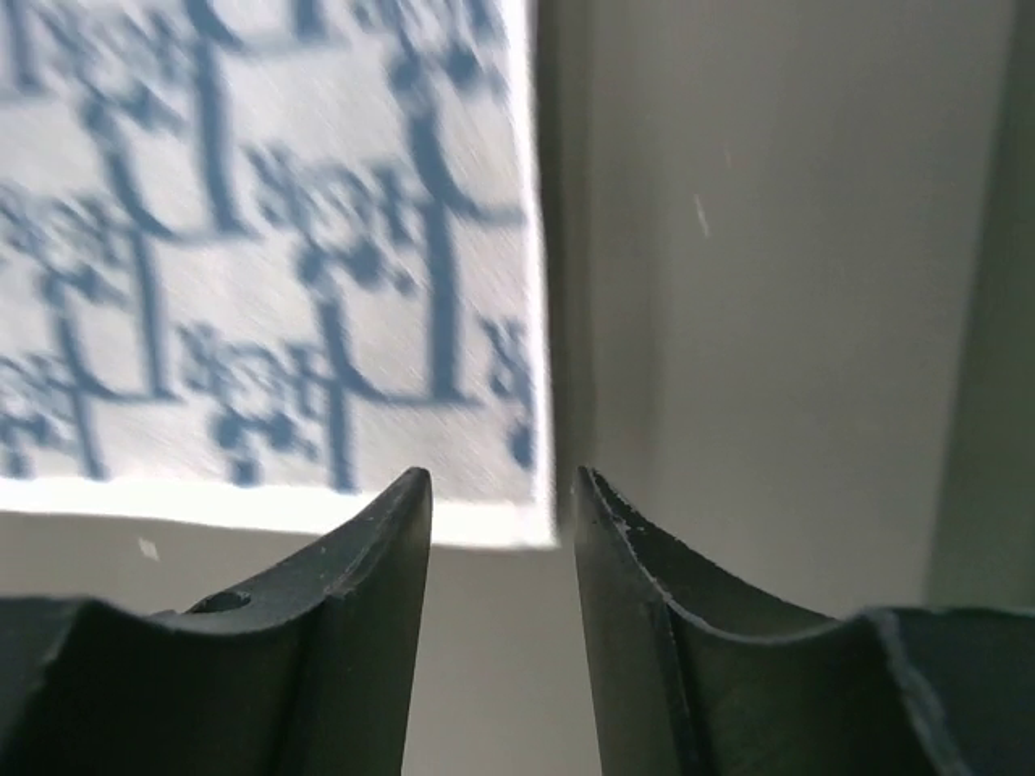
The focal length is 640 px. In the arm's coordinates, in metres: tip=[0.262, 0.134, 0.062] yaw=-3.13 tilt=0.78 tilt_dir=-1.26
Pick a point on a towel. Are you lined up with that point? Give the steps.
Towel: at (270, 243)
Spot straight below the gripper: (550, 436)
Gap right in the image: about -0.093 m
Gap up in the image: about 0.060 m
Image right, in the arm's axes = (cos(yaw), sin(yaw)) = (cos(-3.13), sin(-3.13)) = (-1.000, -0.012)
Image up, in the arm's axes = (-sin(yaw), cos(yaw)) = (0.012, -1.000)
Move = gap right * image right + gap up * image up = -0.093 * (-1.000, -0.012) + 0.060 * (0.012, -1.000) = (0.094, -0.059) m
Target = tip + move = (0.262, 0.134) + (0.094, -0.059) = (0.356, 0.075) m
Length of the move = sqrt(0.094^2 + (-0.059)^2) = 0.111 m
Lined up (within 0.02 m)? 0.111 >= 0.02, so no
